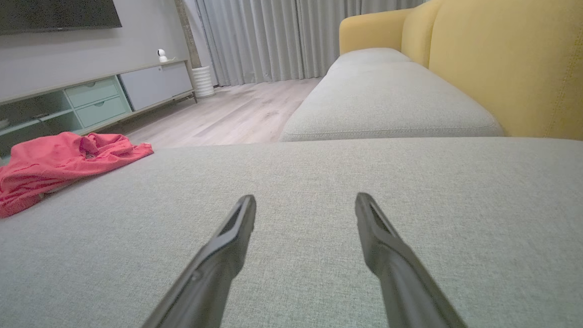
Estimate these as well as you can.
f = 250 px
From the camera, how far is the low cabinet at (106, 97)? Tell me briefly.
About 2.06 meters.
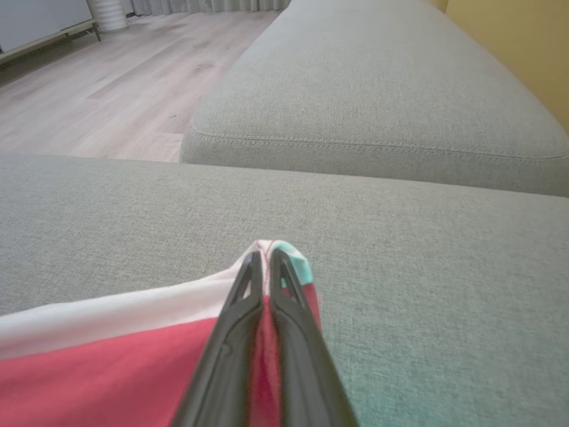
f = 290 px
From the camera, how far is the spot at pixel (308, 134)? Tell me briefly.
About 0.40 meters.
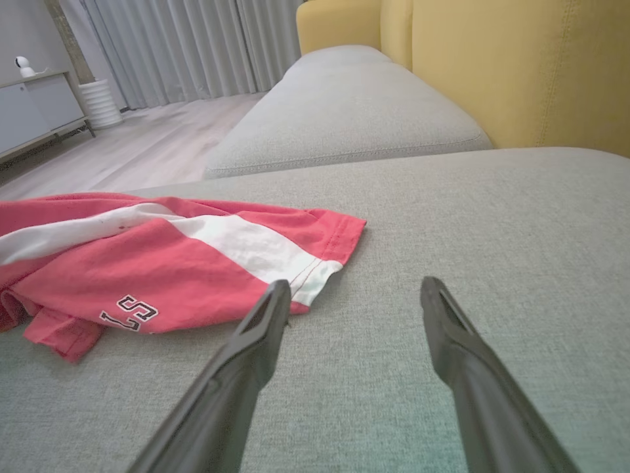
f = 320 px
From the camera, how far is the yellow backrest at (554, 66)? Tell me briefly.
About 0.44 meters.
